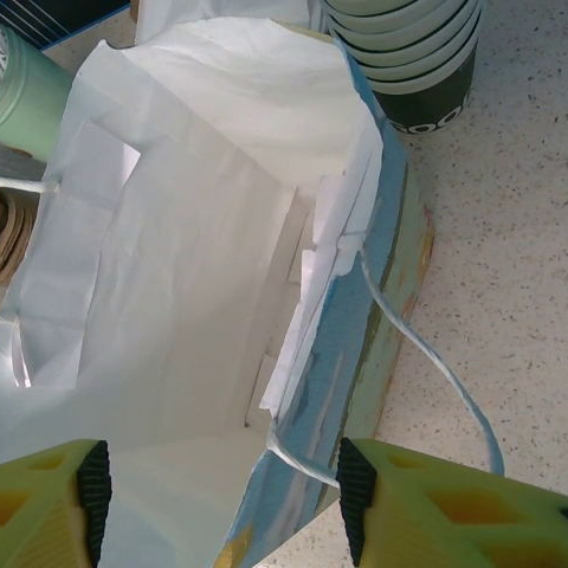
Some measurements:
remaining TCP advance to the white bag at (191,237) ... 9 inches
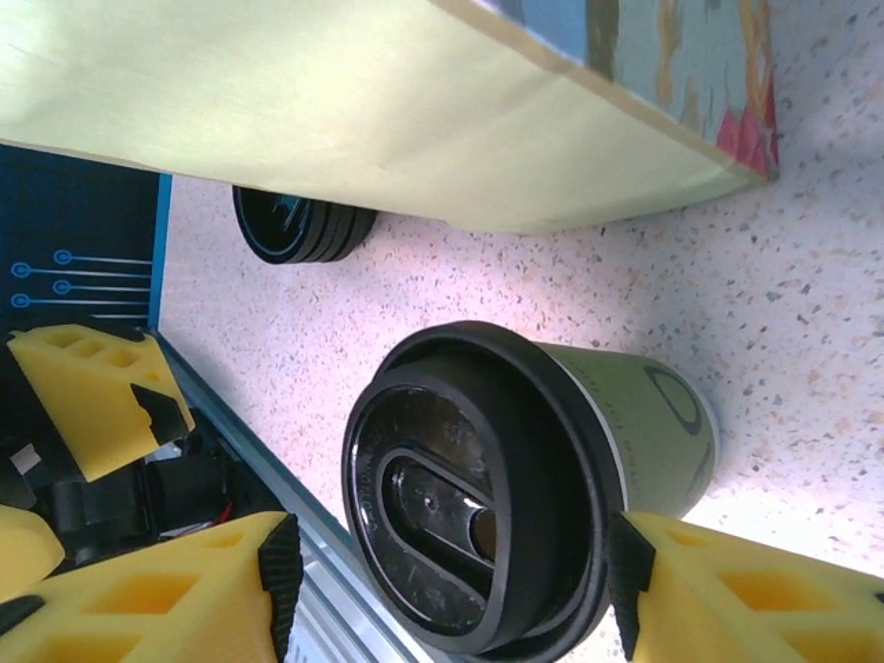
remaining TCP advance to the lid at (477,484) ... 1 inch
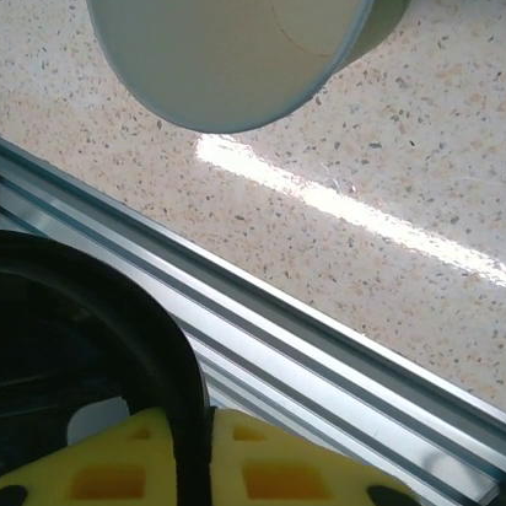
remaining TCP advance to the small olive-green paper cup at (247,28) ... 6 inches
